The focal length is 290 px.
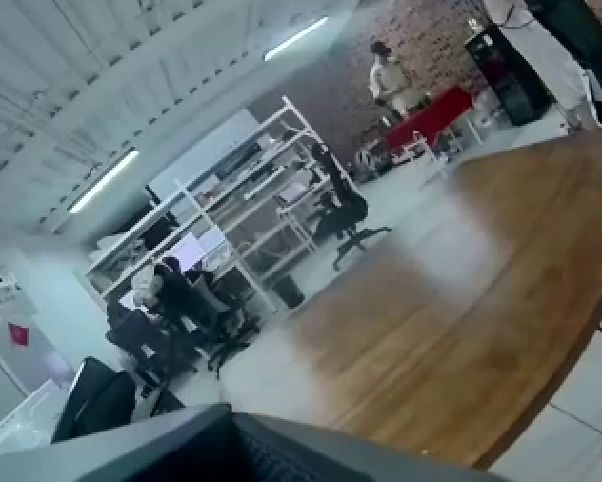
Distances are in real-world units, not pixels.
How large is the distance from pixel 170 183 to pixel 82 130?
62.45 inches

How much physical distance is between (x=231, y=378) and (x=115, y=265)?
335.6cm

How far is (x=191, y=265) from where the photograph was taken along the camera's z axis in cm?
304.8

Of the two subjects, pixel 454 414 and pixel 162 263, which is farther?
pixel 162 263

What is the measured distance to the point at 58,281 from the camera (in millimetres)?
2401

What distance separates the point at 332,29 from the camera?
4.01 metres

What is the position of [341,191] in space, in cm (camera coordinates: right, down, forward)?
(34.8, -41.4, 245.4)

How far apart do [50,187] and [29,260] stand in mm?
924

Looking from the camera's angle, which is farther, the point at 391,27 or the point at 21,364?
the point at 391,27

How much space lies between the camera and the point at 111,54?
5.940 ft

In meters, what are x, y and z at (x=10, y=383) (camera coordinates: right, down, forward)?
(-1.451, 0.734, 0.880)

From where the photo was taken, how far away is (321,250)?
3.58 m

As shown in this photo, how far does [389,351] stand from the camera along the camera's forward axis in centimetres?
38.7

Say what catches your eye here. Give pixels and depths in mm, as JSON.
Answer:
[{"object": "table", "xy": [473, 315], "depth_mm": 347}]

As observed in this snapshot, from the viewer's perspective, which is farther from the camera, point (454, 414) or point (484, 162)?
point (484, 162)

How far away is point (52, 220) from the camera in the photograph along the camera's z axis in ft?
9.47

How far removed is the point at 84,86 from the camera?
73.20 inches

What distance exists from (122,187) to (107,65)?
182.6cm
